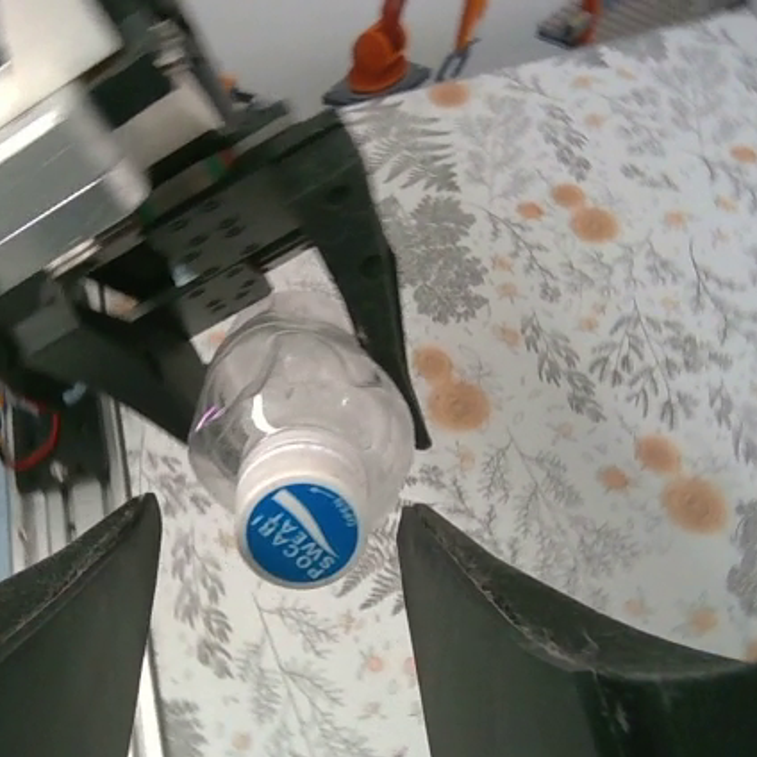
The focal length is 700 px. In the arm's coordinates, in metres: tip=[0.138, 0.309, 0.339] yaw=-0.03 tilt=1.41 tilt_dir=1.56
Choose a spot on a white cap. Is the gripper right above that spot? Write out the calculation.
White cap: pixel (300, 495)
Where the gripper would land: (277, 516)
Error right in the image: about 0.006 m
Error up in the image: about 0.003 m
Image right, in the arm's axes = (cos(yaw), sin(yaw)) = (cos(-0.03), sin(-0.03)) = (1.000, -0.030)
Image up, in the arm's axes = (-sin(yaw), cos(yaw)) = (0.030, 1.000)
Move = error right * image right + error up * image up = 0.006 * (1.000, -0.030) + 0.003 * (0.030, 1.000) = (0.006, 0.003) m
Target = tip + move = (0.138, 0.309) + (0.006, 0.003) = (0.144, 0.312) m
Length of the move = sqrt(0.006^2 + 0.003^2) = 0.007 m
Lined up (within 0.02 m)? 0.007 < 0.02, so yes
